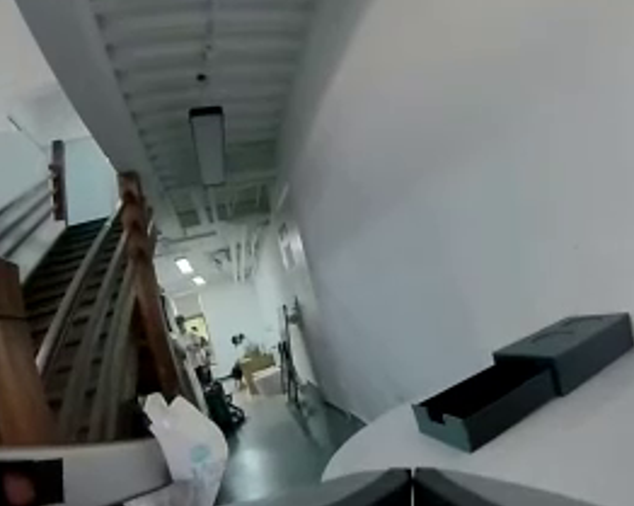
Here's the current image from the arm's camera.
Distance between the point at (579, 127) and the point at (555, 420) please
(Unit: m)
0.528 m
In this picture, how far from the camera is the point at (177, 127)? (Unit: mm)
2714 mm
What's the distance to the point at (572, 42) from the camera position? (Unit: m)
0.527 m
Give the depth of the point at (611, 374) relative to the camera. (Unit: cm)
44.1 cm
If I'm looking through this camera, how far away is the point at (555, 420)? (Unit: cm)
38.8 cm
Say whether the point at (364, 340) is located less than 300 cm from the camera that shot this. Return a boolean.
true
